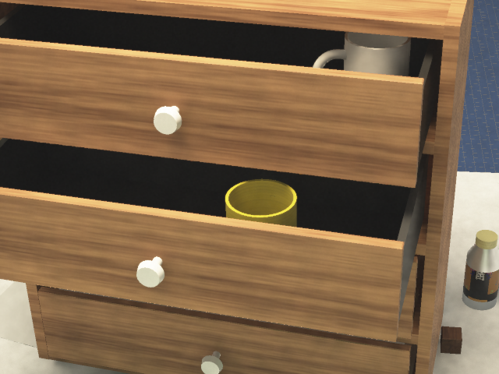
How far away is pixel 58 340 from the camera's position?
4.355ft

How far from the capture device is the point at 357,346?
119.2cm

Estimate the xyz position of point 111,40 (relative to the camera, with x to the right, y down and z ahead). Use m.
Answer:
(-0.169, -0.181, 1.224)

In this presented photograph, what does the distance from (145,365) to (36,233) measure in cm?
35.4

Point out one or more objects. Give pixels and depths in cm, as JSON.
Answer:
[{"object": "block", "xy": [451, 340], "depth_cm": 134.7}]

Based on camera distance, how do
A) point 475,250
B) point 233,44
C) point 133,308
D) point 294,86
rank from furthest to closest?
point 475,250
point 133,308
point 233,44
point 294,86

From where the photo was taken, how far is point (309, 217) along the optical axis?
1.150m

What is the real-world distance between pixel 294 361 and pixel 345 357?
68 mm

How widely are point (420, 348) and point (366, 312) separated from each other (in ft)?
0.836

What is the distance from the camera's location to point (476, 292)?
4.672ft

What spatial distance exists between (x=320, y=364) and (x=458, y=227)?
49.3cm

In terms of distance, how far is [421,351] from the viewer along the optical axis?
118.4 centimetres

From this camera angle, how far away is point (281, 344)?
122.3 cm

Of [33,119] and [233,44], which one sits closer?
[33,119]

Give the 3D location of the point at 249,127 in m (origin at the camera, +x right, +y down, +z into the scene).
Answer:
(0.000, -0.058, 0.973)

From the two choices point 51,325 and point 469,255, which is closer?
point 51,325

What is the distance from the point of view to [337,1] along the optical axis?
1.027 metres

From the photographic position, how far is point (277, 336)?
1.219 meters
